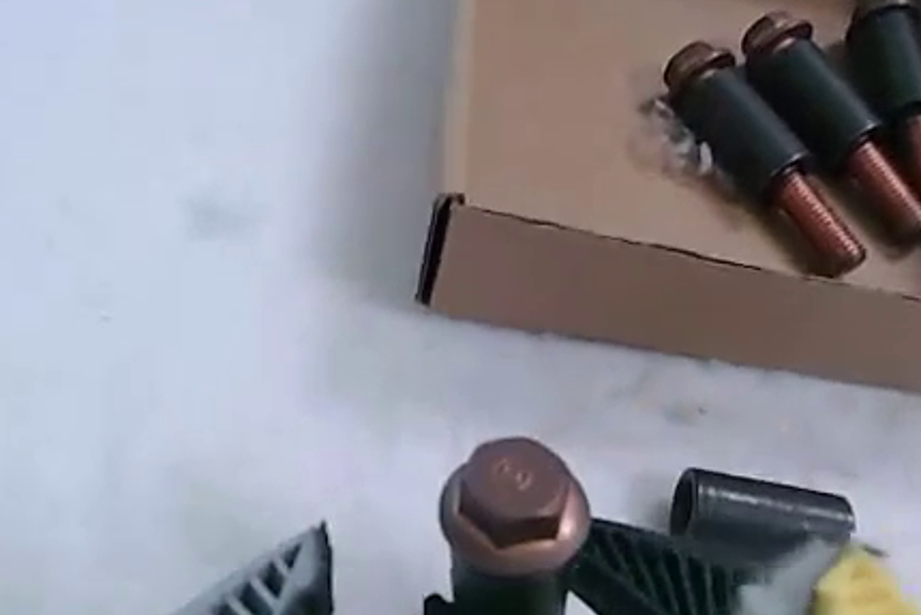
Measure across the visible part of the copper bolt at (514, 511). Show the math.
Physical size ≈ 1.7 cm
Endpoints: (466, 560), (563, 463)
Apparent size = √((563 − 466)² + (560 − 463)²) = 137 px
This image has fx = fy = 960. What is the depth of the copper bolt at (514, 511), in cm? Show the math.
Depth = focal length × physical size ÷ apparent size = 960 × 1.7 ÷ 137 = 11.9 cm
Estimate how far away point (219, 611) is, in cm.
11.2
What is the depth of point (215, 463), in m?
0.213
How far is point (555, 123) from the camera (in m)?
0.270
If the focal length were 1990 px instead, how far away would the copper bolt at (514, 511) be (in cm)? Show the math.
Depth = focal length × physical size ÷ apparent size = 1990 × 1.7 ÷ 137 = 24.7 cm
